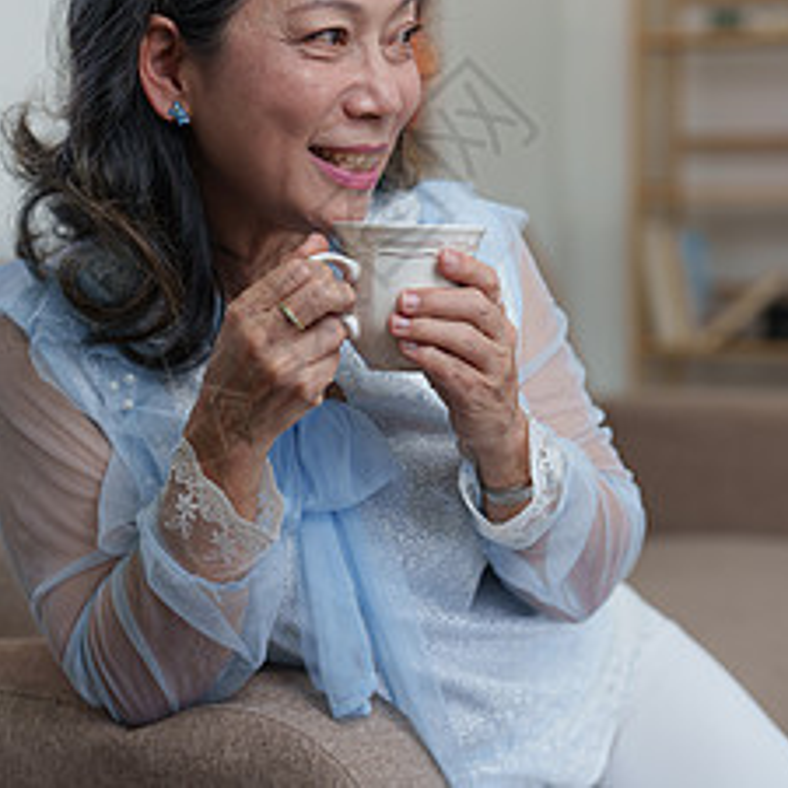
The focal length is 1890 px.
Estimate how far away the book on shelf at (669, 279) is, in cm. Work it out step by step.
Edges: (653, 221), (681, 351)
Physical size ≈ 27.9 cm
Size in the image = sqrt((681 - 653)^2 + (351 - 221)^2) = 133 px
Depth = focal length * physical size / size in the image = 1890 * 27.9 / 133 = 396.5 cm
